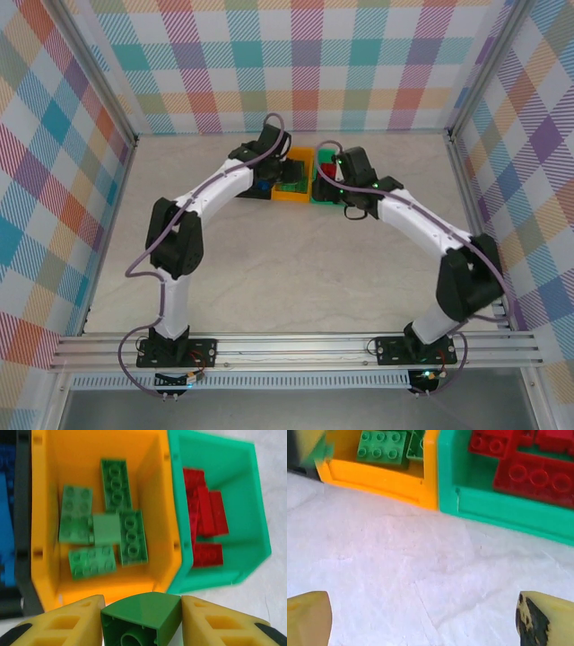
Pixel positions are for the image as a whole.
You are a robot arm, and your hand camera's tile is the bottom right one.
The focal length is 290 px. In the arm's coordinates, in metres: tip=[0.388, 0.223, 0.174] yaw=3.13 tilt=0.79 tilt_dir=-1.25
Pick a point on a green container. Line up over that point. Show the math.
Green container: pixel (519, 512)
Spot straight below the gripper: (484, 589)
Offset right in the image ≈ 0.032 m
Offset up in the image ≈ 0.052 m
Image right, in the arm's axes = (cos(yaw), sin(yaw)) = (cos(3.13), sin(3.13)) = (-1.000, 0.012)
Image up, in the arm's axes = (-sin(yaw), cos(yaw)) = (-0.012, -1.000)
Move = offset right × image right + offset up × image up = 0.032 × (-1.000, 0.012) + 0.052 × (-0.012, -1.000) = (-0.033, -0.052) m
Goal = tip + move = (0.388, 0.223) + (-0.033, -0.052) = (0.355, 0.171) m
Length of the move = √((-0.033)² + (-0.052)²) = 0.062 m
Lined up before the move (within 0.02 m)? 0.062 ≥ 0.02, so no
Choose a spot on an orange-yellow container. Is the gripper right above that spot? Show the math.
Orange-yellow container: pixel (378, 484)
Spot straight below the gripper: (484, 589)
Offset right in the image ≈ -0.080 m
Offset up in the image ≈ 0.087 m
Image right, in the arm's axes = (cos(yaw), sin(yaw)) = (cos(3.13), sin(3.13)) = (-1.000, 0.012)
Image up, in the arm's axes = (-sin(yaw), cos(yaw)) = (-0.012, -1.000)
Move = offset right × image right + offset up × image up = -0.080 × (-1.000, 0.012) + 0.087 × (-0.012, -1.000) = (0.079, -0.088) m
Goal = tip + move = (0.388, 0.223) + (0.079, -0.088) = (0.467, 0.135) m
Length of the move = √(0.079² + (-0.088)²) = 0.118 m
Lined up (within 0.02 m)? 0.118 ≥ 0.02, so no
